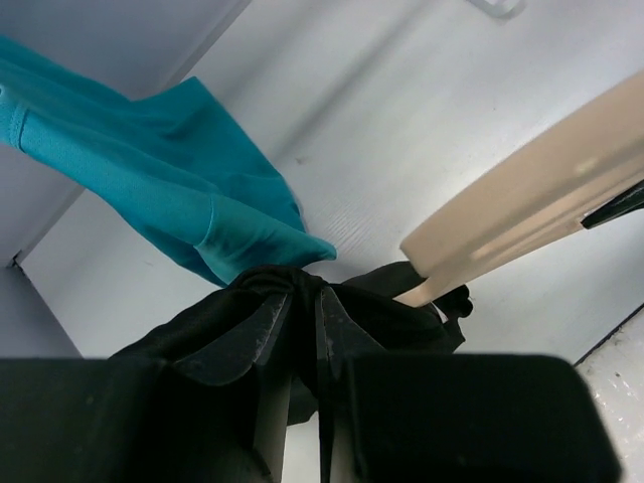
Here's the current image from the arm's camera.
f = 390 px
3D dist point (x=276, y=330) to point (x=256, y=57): 24.6 in
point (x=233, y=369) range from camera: 2.8 in
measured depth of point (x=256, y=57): 24.6 in
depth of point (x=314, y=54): 23.6 in
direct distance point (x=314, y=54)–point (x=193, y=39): 8.3 in
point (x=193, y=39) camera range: 25.4 in
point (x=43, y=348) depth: 25.5 in
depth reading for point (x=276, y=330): 3.8 in
